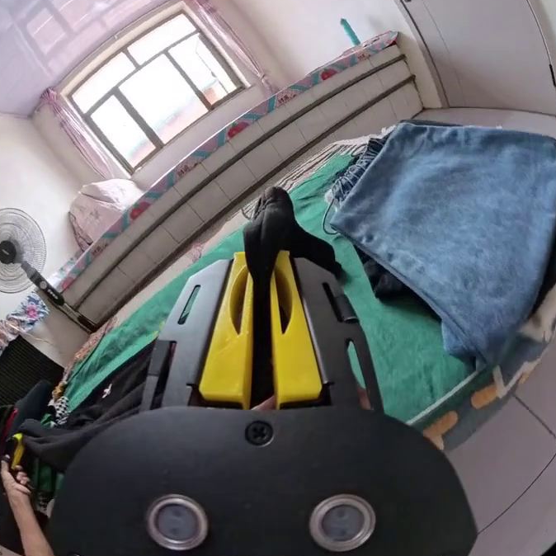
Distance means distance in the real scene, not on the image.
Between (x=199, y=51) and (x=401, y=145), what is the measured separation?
16.101 ft

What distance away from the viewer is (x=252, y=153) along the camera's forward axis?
1.80 m

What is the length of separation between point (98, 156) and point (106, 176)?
0.42m

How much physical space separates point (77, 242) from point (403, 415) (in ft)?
12.91

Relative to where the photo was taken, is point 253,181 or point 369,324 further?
point 253,181

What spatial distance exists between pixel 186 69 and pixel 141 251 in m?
3.84

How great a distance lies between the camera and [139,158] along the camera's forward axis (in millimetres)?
3640

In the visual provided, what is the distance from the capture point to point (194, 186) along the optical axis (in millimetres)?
1782

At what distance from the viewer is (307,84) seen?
1635 millimetres

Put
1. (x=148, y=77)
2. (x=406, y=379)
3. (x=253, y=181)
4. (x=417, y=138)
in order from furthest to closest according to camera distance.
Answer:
(x=148, y=77), (x=253, y=181), (x=417, y=138), (x=406, y=379)

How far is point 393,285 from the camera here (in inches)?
17.17

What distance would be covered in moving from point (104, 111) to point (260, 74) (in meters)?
3.10

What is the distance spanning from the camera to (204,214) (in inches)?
75.94

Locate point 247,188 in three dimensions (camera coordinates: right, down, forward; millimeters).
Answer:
(-272, -786, 1937)

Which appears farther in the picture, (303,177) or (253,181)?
(253,181)

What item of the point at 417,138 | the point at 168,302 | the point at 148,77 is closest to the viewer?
the point at 417,138

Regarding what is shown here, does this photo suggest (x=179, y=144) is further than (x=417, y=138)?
Yes

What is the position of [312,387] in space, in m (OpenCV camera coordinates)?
(0.010, 0.033, 0.065)

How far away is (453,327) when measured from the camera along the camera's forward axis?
0.918 ft

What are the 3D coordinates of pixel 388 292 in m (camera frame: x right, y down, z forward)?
(0.225, 0.032, 0.447)

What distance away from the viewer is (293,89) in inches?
63.74

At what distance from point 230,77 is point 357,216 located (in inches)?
186.91

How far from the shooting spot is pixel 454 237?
352 millimetres
